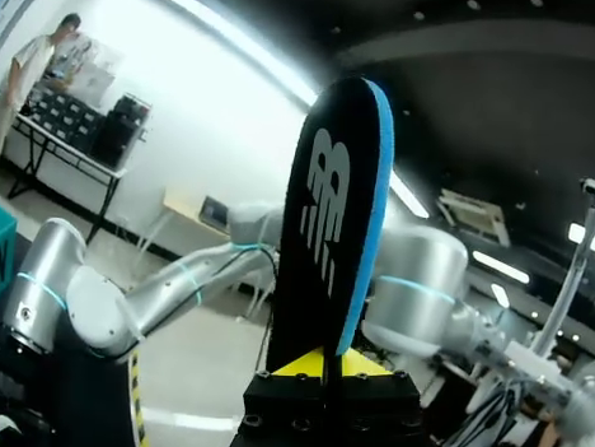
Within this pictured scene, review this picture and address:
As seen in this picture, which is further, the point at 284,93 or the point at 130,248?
the point at 284,93

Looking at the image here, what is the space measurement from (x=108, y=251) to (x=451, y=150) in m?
4.270

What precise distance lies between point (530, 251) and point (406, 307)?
181.14 inches

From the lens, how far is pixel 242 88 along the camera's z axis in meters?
2.751

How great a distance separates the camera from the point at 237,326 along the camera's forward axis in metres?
2.544

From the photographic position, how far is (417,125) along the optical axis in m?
3.164

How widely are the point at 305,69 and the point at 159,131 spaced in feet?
5.623

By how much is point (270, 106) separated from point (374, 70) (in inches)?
51.99

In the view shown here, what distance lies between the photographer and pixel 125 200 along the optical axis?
248.8cm

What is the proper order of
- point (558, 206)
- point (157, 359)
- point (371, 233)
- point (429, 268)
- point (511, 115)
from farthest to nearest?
point (558, 206)
point (511, 115)
point (157, 359)
point (429, 268)
point (371, 233)

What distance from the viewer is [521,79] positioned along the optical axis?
1.468 meters

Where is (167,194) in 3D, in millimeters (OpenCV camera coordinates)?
(-1378, -325, 2585)

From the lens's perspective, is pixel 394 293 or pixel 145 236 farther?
pixel 145 236

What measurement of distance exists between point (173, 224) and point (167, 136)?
0.979 meters

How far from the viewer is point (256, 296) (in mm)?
3106

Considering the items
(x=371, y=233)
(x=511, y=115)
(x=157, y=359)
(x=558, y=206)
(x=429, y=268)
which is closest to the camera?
(x=371, y=233)

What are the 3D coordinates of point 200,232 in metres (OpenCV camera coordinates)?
(-1.150, 0.088, 3.020)

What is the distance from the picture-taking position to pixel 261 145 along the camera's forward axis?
10.014 ft

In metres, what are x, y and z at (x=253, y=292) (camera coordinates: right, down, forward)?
(-0.604, 0.910, 3.499)

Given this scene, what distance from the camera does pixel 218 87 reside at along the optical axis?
262.1cm

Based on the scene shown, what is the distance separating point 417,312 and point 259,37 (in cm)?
295.6

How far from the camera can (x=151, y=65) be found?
2.198 metres

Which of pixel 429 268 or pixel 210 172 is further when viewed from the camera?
pixel 210 172
